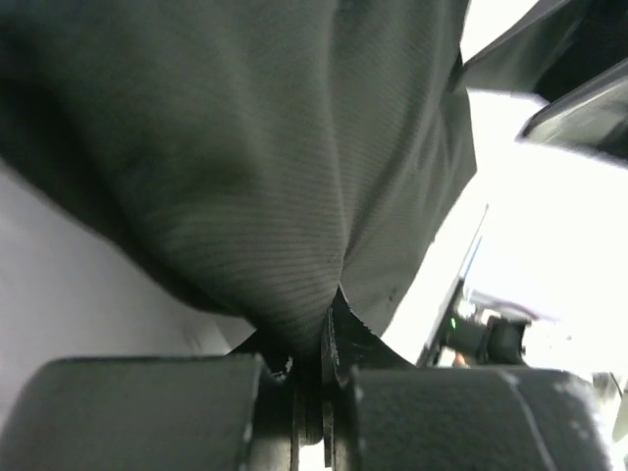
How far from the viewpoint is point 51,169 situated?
71 mm

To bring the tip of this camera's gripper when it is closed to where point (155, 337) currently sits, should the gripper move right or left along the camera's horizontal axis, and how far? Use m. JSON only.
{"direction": "left", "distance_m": 0.039}

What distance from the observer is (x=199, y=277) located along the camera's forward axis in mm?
92

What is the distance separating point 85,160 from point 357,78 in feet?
0.36

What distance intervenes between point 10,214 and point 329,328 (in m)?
0.07

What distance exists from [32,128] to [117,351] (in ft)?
0.16

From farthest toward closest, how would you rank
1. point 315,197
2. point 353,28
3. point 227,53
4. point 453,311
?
point 453,311
point 353,28
point 315,197
point 227,53

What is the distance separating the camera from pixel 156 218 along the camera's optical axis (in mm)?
85

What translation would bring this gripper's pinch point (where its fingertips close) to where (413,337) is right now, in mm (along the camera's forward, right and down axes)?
(308, 113, 100)

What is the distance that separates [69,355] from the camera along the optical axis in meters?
0.08

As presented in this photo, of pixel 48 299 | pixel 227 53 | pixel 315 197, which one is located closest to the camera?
pixel 48 299

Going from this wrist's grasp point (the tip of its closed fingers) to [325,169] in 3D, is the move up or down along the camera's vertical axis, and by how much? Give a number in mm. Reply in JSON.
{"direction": "up", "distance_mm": 40}

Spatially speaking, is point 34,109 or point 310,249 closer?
point 34,109

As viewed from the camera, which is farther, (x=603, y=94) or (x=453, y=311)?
(x=453, y=311)

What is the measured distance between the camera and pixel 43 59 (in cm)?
6.9

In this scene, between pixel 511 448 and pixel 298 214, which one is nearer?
pixel 511 448

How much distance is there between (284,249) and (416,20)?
13.3 centimetres

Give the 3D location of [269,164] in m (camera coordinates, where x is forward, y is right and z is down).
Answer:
(0.105, -0.014, -0.020)

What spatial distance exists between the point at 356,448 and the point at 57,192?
69 millimetres

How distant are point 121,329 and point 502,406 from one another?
0.08m

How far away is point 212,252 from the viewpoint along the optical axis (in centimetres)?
9.0

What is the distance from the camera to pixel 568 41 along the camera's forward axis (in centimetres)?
21.3

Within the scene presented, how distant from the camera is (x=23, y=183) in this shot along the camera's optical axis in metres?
0.06

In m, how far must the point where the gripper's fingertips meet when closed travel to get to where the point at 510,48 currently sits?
0.16

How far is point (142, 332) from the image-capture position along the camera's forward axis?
92mm

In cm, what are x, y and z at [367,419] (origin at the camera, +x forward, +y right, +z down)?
(3.1, 0.4, 1.5)

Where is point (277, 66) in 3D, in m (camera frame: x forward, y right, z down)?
(0.112, -0.012, -0.050)
